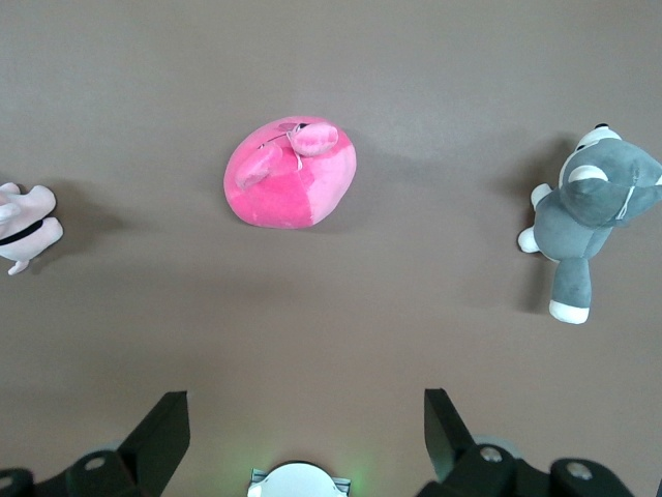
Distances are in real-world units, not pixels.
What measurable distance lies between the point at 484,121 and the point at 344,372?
472 millimetres

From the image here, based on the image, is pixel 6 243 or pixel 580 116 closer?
pixel 6 243

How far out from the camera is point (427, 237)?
654mm

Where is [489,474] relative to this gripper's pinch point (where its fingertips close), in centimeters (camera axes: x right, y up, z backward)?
(4.9, 0.5, 6.7)

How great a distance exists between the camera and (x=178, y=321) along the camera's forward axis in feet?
2.225

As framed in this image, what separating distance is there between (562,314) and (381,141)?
37.7cm

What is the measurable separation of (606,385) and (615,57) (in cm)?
54.8

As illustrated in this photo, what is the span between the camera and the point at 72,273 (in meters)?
0.659

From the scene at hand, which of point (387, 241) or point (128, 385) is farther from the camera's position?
point (128, 385)

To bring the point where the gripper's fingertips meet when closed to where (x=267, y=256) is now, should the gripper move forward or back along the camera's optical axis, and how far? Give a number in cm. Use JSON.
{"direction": "forward", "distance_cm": 49.4}

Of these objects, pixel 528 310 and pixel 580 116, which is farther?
pixel 528 310

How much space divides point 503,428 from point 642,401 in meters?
0.253

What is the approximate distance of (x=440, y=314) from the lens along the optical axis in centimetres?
68.0

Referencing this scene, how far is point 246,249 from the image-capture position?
65.5 cm

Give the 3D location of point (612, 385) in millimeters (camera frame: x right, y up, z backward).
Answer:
(498, -242, -707)

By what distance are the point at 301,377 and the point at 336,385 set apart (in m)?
0.064

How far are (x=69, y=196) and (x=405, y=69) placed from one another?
1.852 ft

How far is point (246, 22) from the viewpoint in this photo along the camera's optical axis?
59.0cm

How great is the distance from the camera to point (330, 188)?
501 mm

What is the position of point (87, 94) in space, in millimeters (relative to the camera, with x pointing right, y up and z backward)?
(-376, 237, -606)

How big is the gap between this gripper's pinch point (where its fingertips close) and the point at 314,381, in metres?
0.564

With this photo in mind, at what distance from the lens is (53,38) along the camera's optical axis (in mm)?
590

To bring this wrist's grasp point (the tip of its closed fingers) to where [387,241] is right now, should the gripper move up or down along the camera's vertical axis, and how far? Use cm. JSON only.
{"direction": "up", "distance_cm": 7.3}

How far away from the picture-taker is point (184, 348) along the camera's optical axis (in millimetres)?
688

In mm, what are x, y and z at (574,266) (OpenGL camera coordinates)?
(355, -24, -586)

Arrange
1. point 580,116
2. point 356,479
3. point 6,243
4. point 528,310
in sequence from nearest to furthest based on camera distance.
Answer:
point 6,243 < point 580,116 < point 528,310 < point 356,479

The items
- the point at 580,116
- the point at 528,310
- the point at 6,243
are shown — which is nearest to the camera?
the point at 6,243
